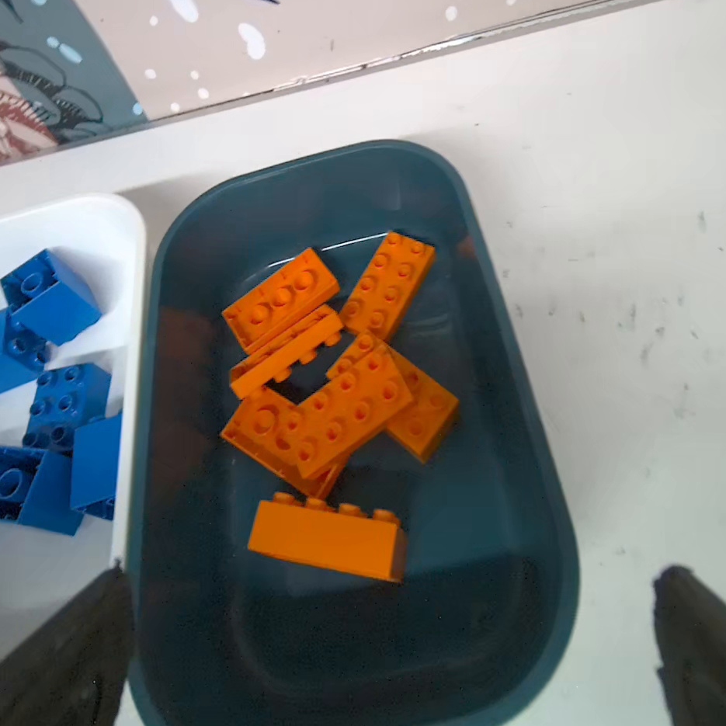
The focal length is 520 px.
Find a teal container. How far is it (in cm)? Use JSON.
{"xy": [291, 665], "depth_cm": 22.8}
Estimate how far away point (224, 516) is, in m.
0.258
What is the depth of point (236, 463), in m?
0.273
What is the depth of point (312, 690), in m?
0.221
